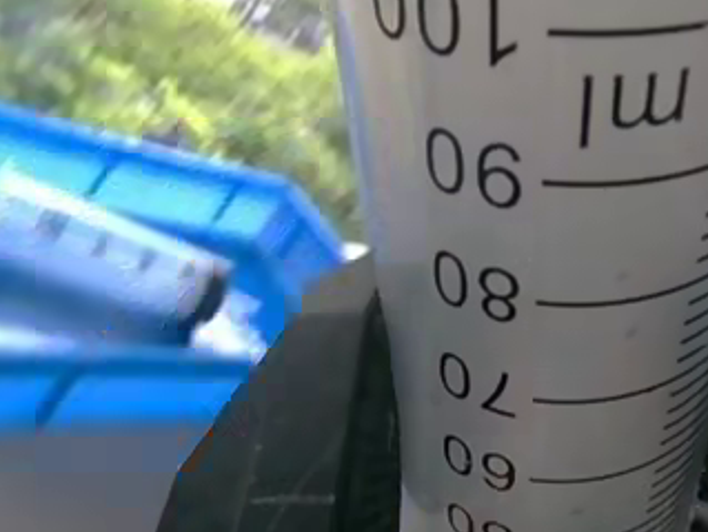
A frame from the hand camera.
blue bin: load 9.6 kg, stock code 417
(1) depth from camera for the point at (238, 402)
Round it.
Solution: Around 7 centimetres
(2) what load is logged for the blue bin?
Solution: 9.6 kg
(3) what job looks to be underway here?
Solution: It looks like syringe-like plastic cylinders are being moved into or out of a blue bin.
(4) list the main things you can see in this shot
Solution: marked plastic cylinder, dark gripper part, blue bin, greenery
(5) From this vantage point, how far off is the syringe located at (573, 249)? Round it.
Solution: Around 6 centimetres
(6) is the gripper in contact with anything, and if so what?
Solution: It seems to be holding or touching a translucent plastic cylinder with printed markings.
